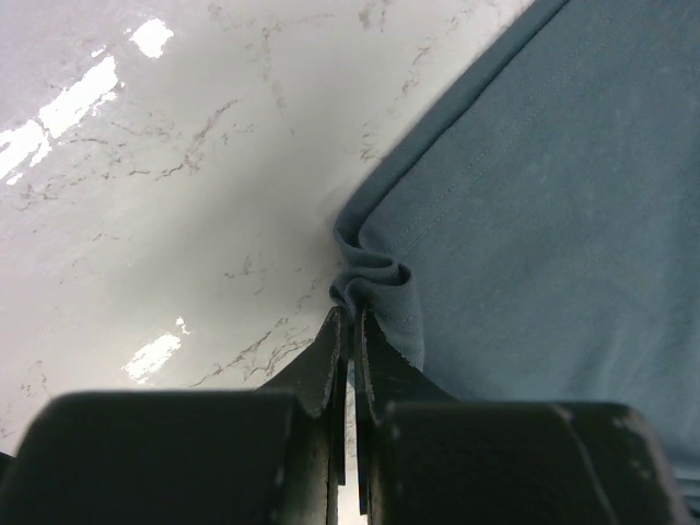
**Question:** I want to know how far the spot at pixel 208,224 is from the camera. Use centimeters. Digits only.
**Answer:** 13.1

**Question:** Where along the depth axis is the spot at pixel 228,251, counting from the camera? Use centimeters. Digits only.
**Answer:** 13.6

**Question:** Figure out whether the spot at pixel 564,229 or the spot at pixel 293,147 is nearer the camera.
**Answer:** spot at pixel 293,147

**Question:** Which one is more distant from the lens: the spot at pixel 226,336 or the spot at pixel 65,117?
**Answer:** spot at pixel 226,336

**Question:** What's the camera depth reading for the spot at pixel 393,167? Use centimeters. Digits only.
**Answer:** 14.5

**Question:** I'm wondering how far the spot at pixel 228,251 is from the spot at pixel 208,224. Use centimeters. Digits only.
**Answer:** 1.0

